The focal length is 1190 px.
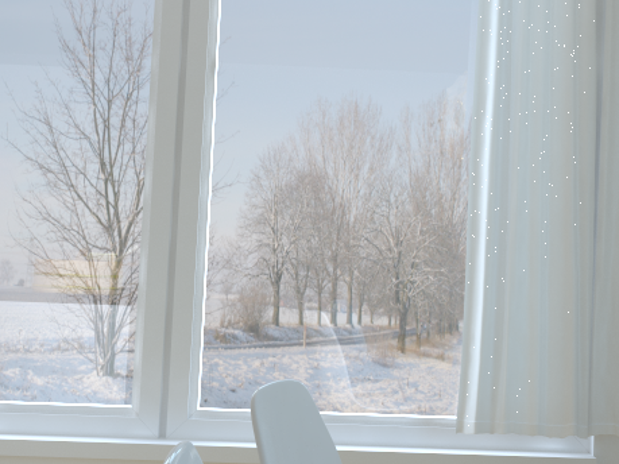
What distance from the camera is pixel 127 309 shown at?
3912mm

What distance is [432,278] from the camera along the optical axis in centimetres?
389

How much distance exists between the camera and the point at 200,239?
3896 mm

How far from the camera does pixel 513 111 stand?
3.74 meters

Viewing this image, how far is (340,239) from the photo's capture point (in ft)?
12.8

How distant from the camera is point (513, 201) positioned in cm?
370

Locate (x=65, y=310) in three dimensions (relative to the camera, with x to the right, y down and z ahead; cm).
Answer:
(-78, 25, 392)

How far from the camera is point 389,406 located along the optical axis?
3881 millimetres

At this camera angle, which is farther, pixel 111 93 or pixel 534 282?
pixel 111 93

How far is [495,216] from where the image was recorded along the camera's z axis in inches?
146

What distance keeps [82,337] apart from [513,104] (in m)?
1.56

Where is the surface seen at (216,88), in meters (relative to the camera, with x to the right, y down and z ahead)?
(-0.30, -0.47, 3.92)

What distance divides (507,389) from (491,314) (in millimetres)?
231

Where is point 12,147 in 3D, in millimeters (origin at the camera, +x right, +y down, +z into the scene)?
(-957, -276, 3935)

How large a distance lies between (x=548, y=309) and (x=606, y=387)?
30 centimetres

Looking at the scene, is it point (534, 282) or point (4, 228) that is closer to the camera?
point (534, 282)

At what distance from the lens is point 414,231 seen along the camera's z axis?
3893 millimetres

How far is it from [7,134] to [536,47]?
5.67 feet

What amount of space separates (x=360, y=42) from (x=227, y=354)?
1104 mm

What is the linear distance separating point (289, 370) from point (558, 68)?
1297 millimetres
